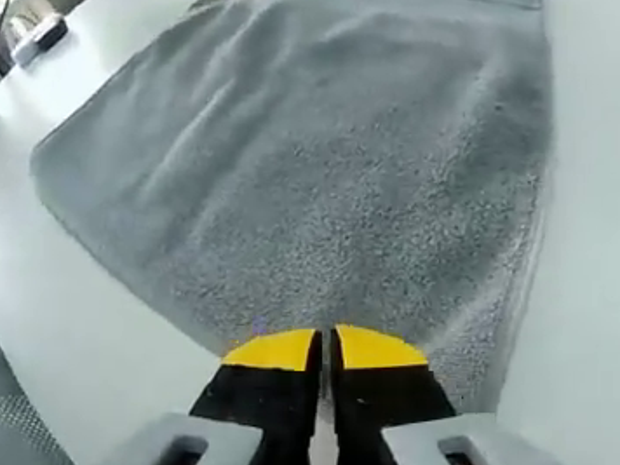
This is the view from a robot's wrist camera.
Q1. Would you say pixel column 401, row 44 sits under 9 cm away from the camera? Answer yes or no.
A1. no

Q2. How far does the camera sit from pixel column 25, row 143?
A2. 29.0 cm

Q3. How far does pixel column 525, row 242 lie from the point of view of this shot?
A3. 14.2 cm

